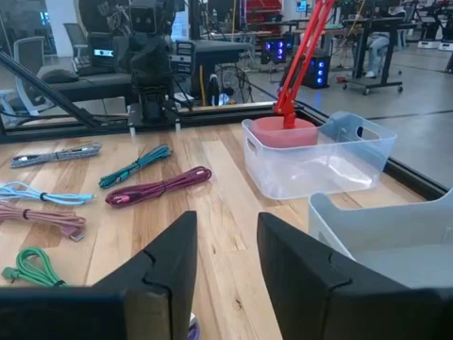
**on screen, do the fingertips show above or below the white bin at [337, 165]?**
Below.

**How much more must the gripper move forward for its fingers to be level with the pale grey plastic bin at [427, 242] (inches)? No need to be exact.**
8 in.

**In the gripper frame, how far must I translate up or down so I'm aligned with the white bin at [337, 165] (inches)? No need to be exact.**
Down 3 in.

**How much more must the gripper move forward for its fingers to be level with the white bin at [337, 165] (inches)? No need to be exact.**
12 in.

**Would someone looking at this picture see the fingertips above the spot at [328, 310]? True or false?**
True.

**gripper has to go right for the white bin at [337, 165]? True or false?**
True.

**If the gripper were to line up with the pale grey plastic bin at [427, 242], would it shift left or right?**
Right.

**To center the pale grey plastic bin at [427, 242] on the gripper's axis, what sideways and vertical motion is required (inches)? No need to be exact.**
Right 10 in, then down 5 in.

